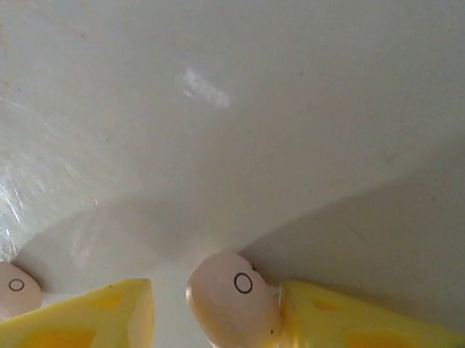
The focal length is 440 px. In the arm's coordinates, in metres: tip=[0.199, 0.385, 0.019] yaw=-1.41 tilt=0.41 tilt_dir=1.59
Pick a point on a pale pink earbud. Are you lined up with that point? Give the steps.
Pale pink earbud: pixel (235, 305)
Spot straight below the gripper: (215, 300)
Offset right in the picture ≈ 0.007 m
Offset up in the picture ≈ 0.007 m
Picture right, in the arm's axes = (cos(yaw), sin(yaw)) = (cos(-1.41), sin(-1.41)) = (0.160, -0.987)
Picture up, in the arm's axes = (-sin(yaw), cos(yaw)) = (0.987, 0.160)
Move = offset right · picture right + offset up · picture up = 0.007 · (0.160, -0.987) + 0.007 · (0.987, 0.160) = (0.008, -0.006) m
Goal = tip + move = (0.199, 0.385) + (0.008, -0.006) = (0.207, 0.379) m
Length of the move = √(0.008² + (-0.006)²) = 0.010 m
Lined up (within 0.02 m)? 0.010 < 0.02, so yes
